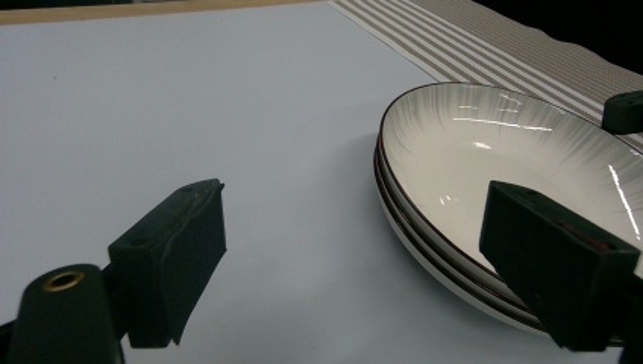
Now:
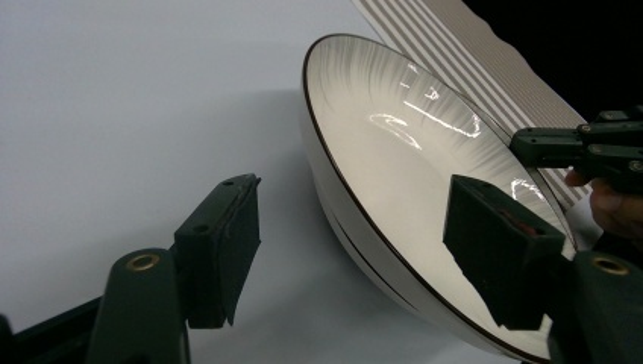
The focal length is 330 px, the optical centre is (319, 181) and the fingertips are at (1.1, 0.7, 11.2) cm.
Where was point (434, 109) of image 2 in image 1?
[508, 117]
